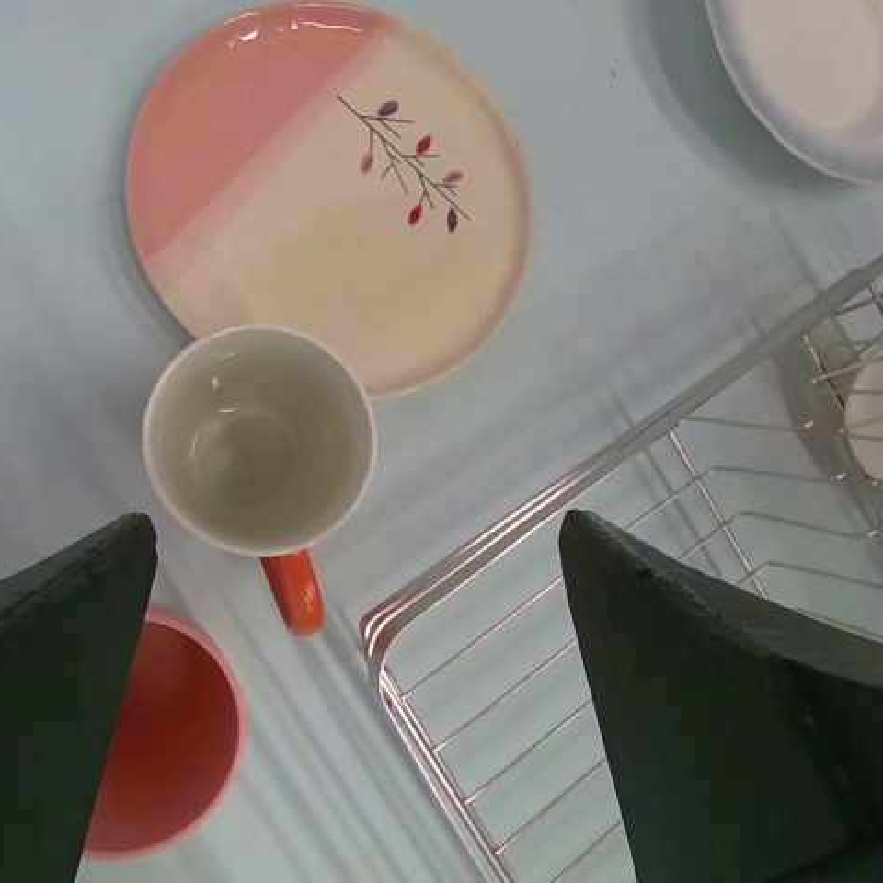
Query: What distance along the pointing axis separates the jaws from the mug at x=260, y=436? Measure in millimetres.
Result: 144
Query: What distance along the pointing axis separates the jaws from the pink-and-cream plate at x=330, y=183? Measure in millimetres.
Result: 257
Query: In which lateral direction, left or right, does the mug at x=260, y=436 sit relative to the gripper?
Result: left
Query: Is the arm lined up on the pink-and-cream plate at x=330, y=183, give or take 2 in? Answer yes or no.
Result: no
